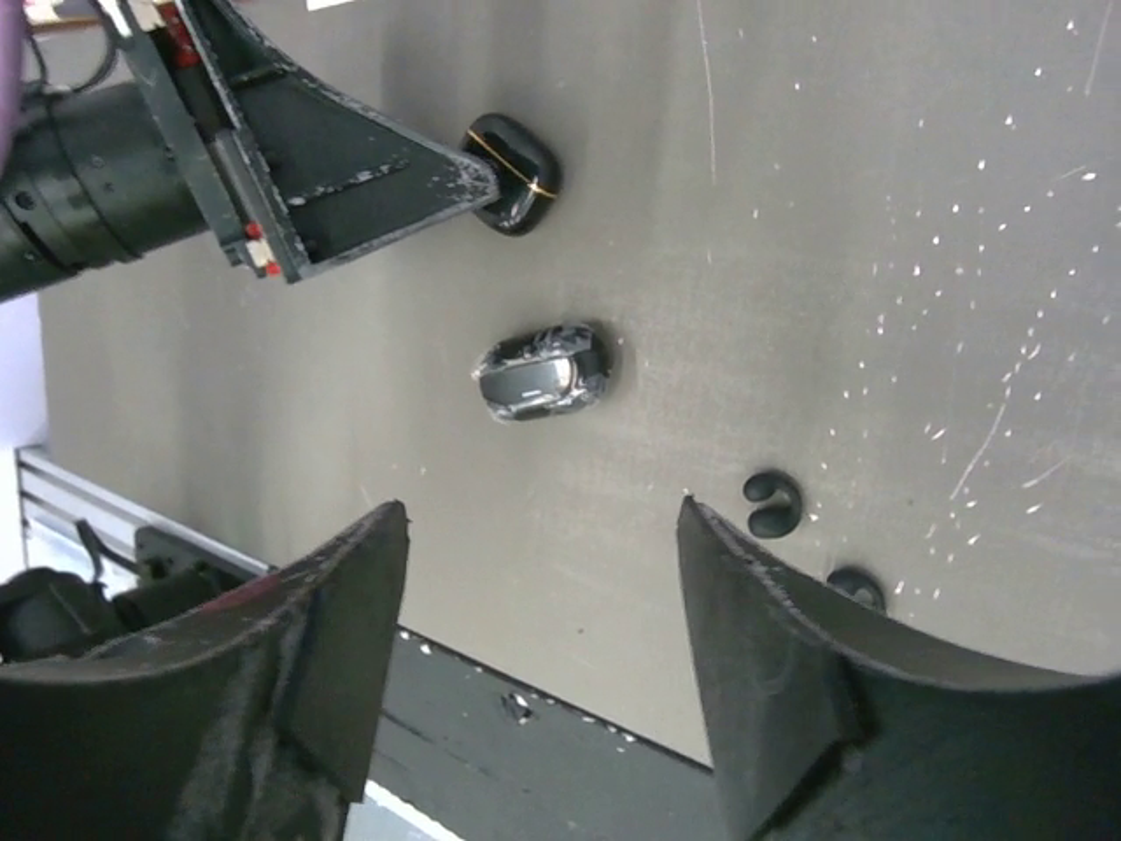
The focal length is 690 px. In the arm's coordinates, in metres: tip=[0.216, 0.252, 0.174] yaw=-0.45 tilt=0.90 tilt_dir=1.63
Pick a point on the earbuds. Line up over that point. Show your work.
Earbuds: at (768, 503)
Spot straight below the gripper: (747, 435)
Error right in the image ≈ 0.010 m
Error up in the image ≈ -0.027 m
Image right, in the arm's axes = (cos(yaw), sin(yaw)) = (cos(-0.45), sin(-0.45)) = (0.900, -0.435)
Image up, in the arm's axes = (-sin(yaw), cos(yaw)) = (0.435, 0.900)
Move = error right × image right + error up × image up = 0.010 × (0.900, -0.435) + (-0.027) × (0.435, 0.900) = (-0.003, -0.029) m
Target = tip + move = (0.216, 0.252) + (-0.003, -0.029) = (0.213, 0.223) m
Distance to move = √((-0.003)² + (-0.029)²) = 0.029 m
Lined up before the move (within 0.02 m)? 0.029 ≥ 0.02, so no
